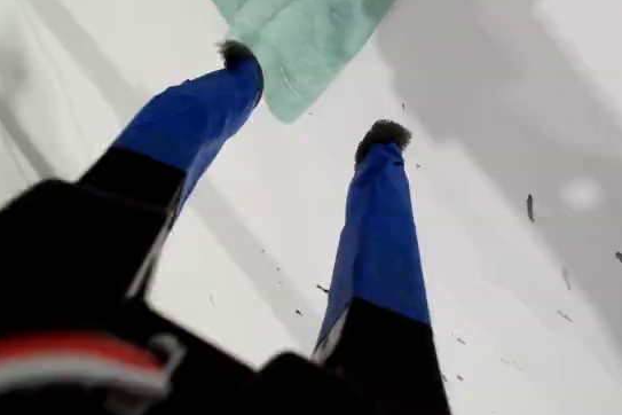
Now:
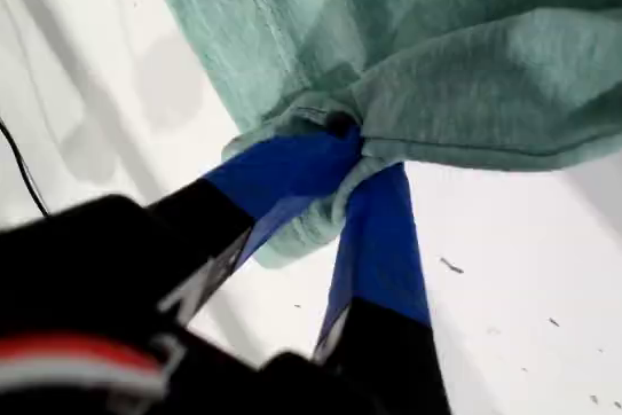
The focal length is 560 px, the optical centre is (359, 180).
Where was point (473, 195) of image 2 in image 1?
[304, 201]
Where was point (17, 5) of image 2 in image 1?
[13, 151]
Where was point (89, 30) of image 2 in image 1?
[60, 156]
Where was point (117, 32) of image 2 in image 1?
[76, 152]
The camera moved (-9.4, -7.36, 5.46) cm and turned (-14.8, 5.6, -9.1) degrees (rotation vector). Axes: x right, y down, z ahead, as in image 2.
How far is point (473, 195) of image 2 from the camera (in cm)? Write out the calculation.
In image 1: (304, 201)
Lens distortion: small
Corrected for the turn = (304, 201) rotated by (14.8, -5.6, 9.1) degrees = (255, 40)
Parallax in x = 255 - 473 = -218 px
Pixels from centre = 255 - 359 = -104 px
Depth = (focal length * move right - pixels from centre * move ahead) / parallax = (560 * (-9.4) - (-104) * 5.46) / (-218) = (-5264 - (-567.84)) / (-218) = -4696.16 / (-218) = 21.5 cm
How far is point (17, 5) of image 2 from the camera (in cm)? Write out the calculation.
In image 1: (13, 151)
Lens distortion: small
Corrected for the turn = (13, 151) rotated by (14.8, -5.6, 9.1) degrees = (-71, -75)
Parallax in x = -71 - 17 = -88 px
Pixels from centre = -71 - 359 = -430 px
Depth = (focal length * move right - pixels from centre * move ahead) / parallax = (560 * (-9.4) - (-430) * 5.46) / (-88) = (-5264 - (-2347.8)) / (-88) = -2916.2 / (-88) = 33.1 cm
